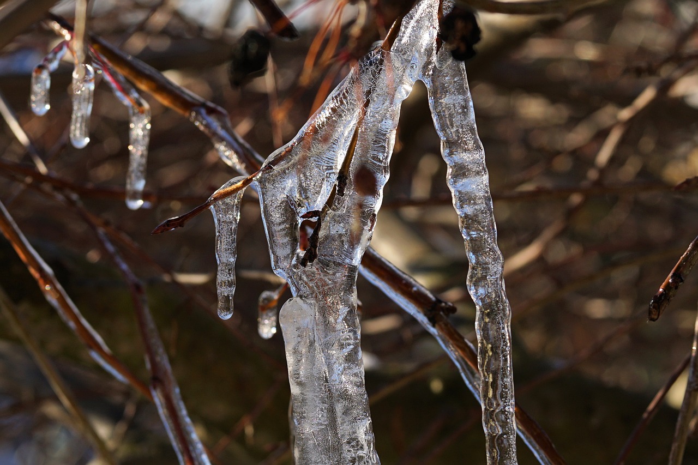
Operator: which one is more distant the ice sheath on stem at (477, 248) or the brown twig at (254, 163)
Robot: brown twig
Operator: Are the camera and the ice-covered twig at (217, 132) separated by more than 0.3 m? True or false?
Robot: True
